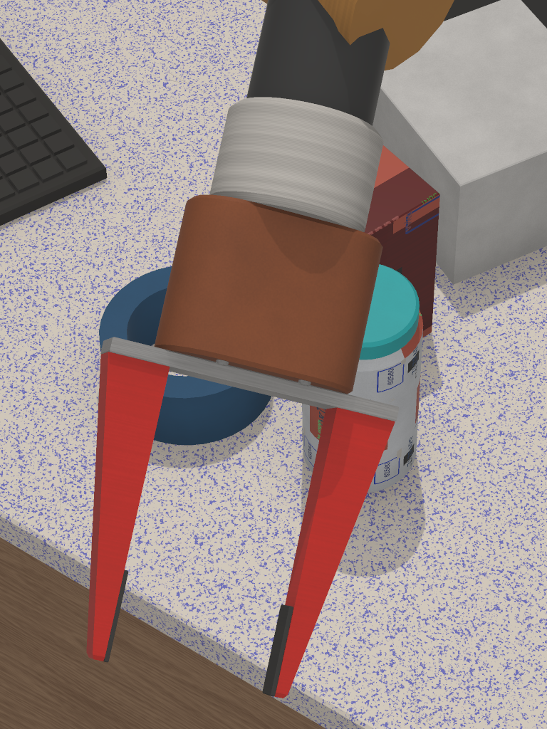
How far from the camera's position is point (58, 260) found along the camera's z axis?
1.461m

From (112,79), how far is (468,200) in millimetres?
328

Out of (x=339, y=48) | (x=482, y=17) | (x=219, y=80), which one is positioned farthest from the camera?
(x=219, y=80)

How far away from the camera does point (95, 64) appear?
1586 mm

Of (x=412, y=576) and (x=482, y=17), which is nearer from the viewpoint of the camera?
(x=412, y=576)

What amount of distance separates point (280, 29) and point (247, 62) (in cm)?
74.3

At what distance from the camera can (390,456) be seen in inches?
51.32

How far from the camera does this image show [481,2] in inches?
71.74

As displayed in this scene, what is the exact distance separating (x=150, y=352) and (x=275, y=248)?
0.063 meters

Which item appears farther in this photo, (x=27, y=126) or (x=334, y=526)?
(x=27, y=126)

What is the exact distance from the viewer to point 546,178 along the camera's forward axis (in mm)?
1406

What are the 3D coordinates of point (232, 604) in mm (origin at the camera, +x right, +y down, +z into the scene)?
(-25, 144, 1282)

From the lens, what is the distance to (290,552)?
1.305 metres

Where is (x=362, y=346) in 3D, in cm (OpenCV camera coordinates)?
(5.1, -1.0, 122.1)

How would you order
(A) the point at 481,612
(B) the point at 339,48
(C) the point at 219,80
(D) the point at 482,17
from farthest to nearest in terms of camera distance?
(C) the point at 219,80, (D) the point at 482,17, (A) the point at 481,612, (B) the point at 339,48

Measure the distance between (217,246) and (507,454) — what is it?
55.7 cm

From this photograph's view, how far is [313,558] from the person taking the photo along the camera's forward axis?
84.5cm

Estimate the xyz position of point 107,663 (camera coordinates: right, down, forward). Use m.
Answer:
(-0.152, 0.274, 1.960)

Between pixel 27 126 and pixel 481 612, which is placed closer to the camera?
pixel 481 612

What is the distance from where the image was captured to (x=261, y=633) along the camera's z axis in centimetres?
126.8

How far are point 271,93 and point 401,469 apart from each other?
0.516 meters

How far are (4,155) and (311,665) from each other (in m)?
0.462

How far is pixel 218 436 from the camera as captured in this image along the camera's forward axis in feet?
4.451
